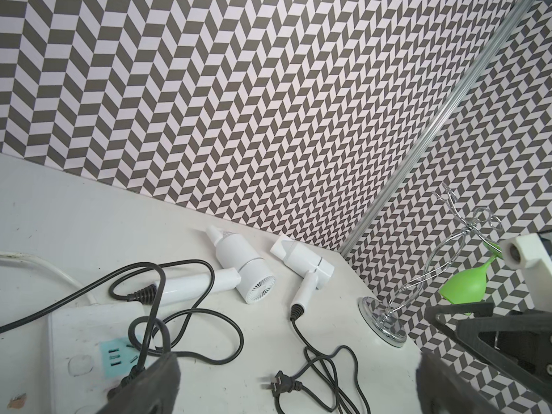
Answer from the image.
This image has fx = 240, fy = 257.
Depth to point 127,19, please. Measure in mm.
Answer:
Roughly 410 mm from the viewpoint.
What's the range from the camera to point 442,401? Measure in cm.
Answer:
Roughly 7.3 cm from the viewpoint.
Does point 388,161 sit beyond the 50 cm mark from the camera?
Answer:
Yep.
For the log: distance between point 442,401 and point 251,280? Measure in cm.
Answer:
My estimate is 35.2 cm.
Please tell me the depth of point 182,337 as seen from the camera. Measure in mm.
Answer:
Its depth is about 307 mm.
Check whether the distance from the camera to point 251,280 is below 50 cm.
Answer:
Yep.
